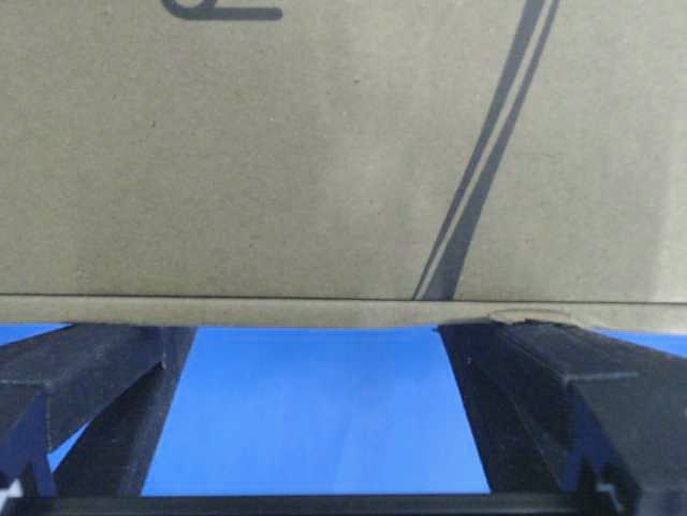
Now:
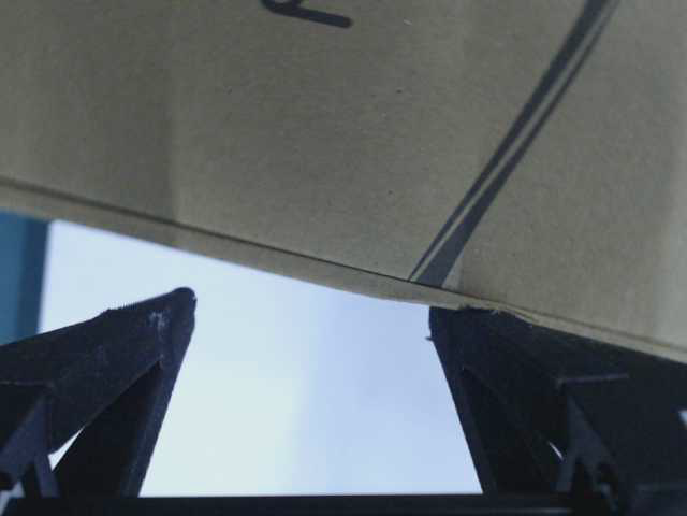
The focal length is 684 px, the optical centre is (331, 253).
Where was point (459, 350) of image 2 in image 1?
on the gripper
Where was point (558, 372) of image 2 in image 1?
on the gripper
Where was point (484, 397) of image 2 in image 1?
on the gripper
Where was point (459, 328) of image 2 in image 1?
on the gripper
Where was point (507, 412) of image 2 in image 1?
on the gripper
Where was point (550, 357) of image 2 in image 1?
on the gripper
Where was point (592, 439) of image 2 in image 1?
on the gripper
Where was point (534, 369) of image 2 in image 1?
on the gripper
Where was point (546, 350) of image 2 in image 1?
on the gripper
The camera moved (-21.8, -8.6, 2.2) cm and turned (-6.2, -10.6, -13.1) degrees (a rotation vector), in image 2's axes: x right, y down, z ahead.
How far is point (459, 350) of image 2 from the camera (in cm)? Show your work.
In image 1: it moves with the camera, so can't triangulate
Estimated depth ≈ 14.1 cm
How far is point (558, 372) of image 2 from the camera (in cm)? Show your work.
In image 1: it moves with the camera, so can't triangulate
Estimated depth ≈ 9.7 cm
